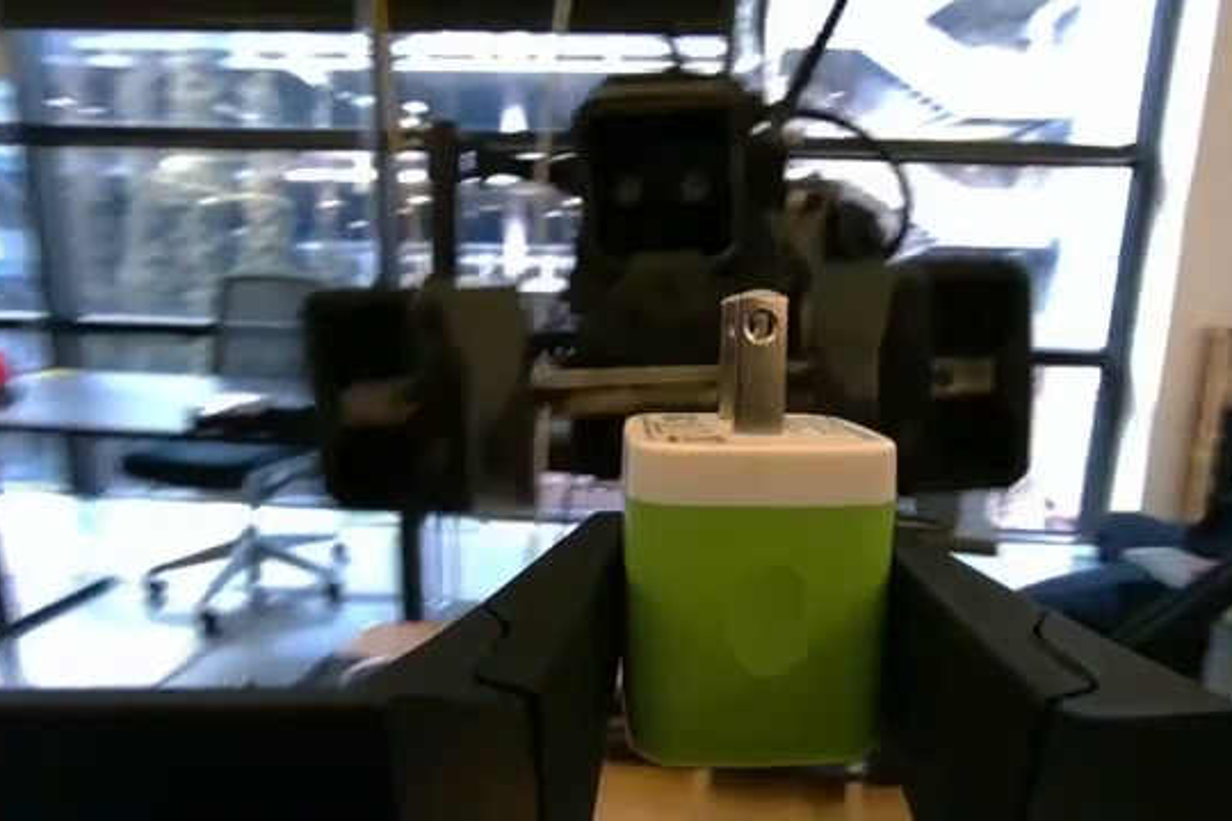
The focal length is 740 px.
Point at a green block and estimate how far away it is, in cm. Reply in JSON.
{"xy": [758, 580], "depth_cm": 8.2}
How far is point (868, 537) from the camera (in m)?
0.08
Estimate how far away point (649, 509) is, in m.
0.08
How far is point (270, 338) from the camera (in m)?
2.65
